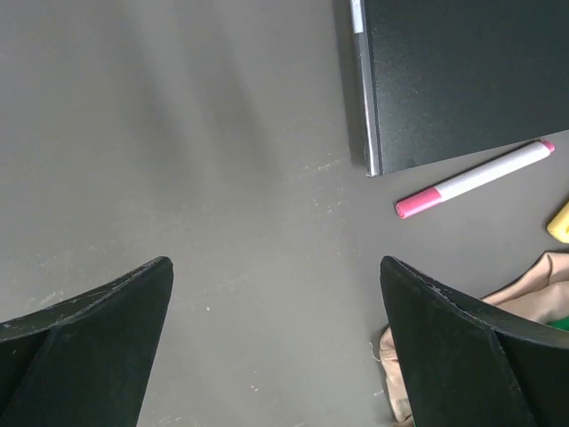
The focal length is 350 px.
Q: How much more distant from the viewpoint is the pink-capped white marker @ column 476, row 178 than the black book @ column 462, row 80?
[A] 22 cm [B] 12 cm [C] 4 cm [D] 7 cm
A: C
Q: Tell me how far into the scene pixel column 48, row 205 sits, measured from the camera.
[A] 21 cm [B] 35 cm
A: A
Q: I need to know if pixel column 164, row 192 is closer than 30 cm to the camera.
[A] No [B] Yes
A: B
